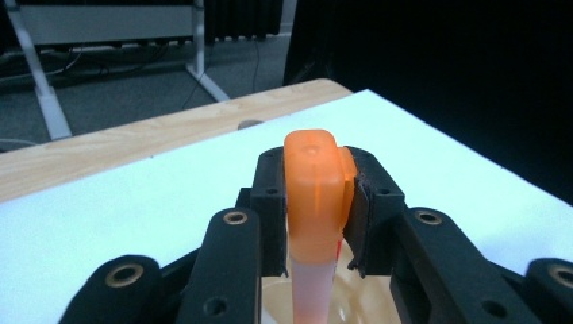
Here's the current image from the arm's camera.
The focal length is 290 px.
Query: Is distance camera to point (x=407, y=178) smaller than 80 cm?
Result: Yes
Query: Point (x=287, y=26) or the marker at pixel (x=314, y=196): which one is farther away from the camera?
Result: Point (x=287, y=26).
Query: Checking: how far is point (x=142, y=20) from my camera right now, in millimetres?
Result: 1426 mm from the camera.
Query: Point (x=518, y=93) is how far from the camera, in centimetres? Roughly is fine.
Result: Maybe 85 cm.
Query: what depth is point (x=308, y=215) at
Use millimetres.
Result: The depth is 89 mm.
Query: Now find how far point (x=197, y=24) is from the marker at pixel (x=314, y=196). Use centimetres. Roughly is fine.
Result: Estimated: 168 cm.
